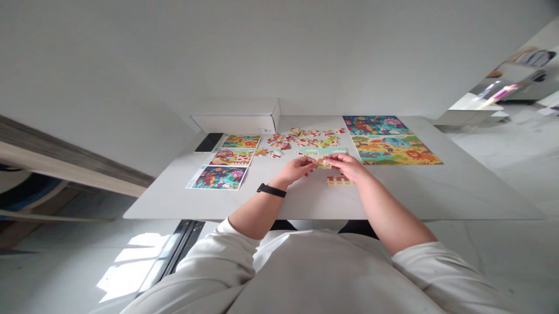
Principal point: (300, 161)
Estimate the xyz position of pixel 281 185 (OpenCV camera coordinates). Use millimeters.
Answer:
(-54, 94, 397)

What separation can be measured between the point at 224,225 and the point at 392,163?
0.623m

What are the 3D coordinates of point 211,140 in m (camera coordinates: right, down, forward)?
(-0.462, -0.140, 0.713)

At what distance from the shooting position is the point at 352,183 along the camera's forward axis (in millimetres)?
479

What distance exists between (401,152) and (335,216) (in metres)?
0.475

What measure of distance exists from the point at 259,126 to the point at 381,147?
607 millimetres

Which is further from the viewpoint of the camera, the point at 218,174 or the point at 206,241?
the point at 218,174

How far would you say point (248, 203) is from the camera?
34.4 cm

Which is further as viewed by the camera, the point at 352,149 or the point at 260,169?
the point at 352,149

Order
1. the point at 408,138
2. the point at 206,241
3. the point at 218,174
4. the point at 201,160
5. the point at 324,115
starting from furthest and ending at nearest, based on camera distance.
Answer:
the point at 324,115, the point at 408,138, the point at 201,160, the point at 218,174, the point at 206,241

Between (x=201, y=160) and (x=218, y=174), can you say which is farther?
(x=201, y=160)

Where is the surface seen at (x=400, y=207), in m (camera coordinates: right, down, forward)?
(0.245, 0.151, 0.337)

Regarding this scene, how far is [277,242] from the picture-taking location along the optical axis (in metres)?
0.437

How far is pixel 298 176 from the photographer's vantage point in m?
0.413

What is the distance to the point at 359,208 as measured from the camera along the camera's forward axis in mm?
412

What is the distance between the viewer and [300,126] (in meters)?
0.732

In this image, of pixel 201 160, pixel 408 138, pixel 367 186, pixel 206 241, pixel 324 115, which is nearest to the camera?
pixel 206 241

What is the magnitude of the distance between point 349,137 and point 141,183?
1.067m

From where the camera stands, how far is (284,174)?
403 mm

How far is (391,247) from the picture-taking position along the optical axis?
12.79 inches

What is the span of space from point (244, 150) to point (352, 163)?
45.2 centimetres

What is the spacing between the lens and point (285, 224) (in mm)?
614

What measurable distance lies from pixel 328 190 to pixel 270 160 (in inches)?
10.79
